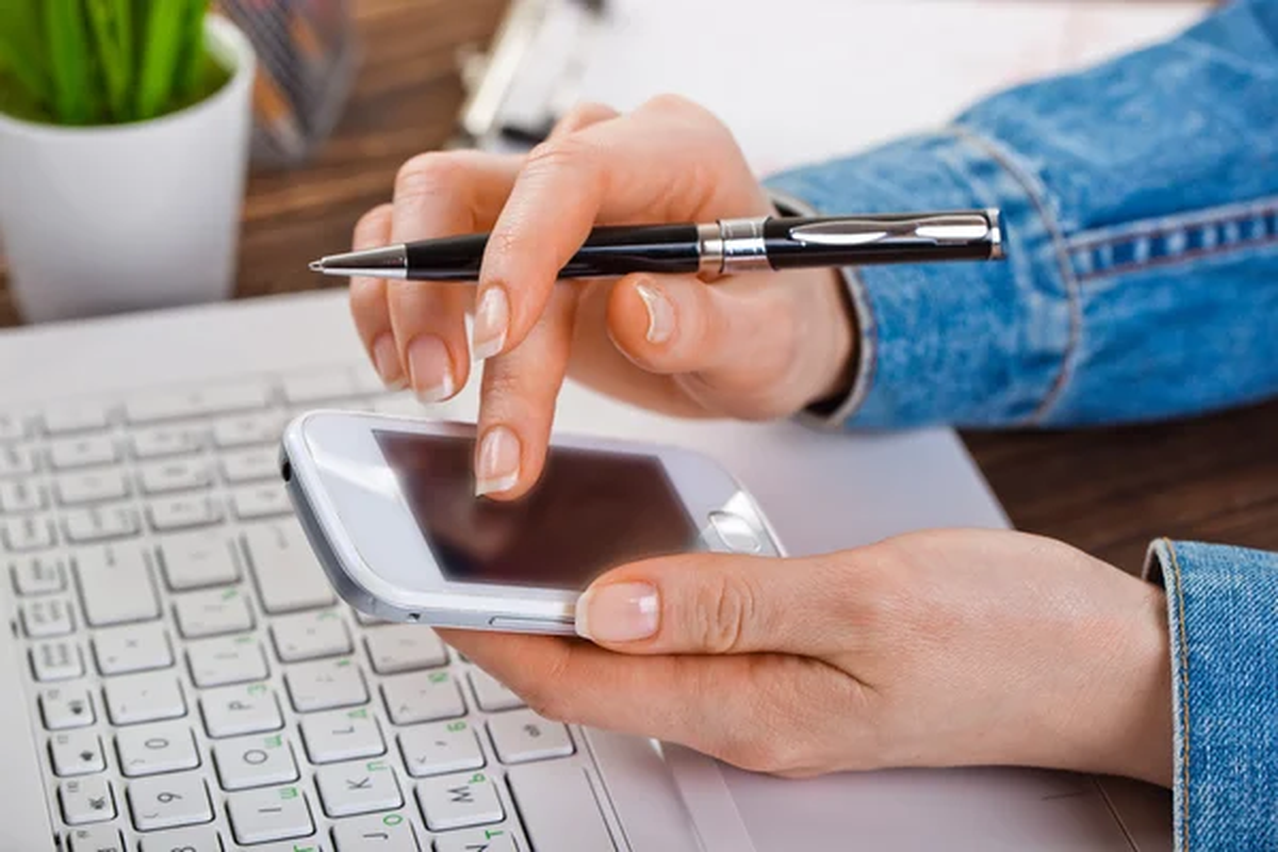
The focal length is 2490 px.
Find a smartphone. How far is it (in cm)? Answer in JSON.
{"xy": [486, 544], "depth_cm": 49.2}
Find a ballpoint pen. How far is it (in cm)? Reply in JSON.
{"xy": [714, 250], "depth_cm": 50.9}
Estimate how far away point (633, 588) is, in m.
0.478
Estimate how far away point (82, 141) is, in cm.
58.0
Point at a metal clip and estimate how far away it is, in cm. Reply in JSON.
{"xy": [895, 231], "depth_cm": 50.0}
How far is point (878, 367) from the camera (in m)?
0.588
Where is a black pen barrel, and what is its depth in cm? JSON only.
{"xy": [580, 267], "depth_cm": 51.4}
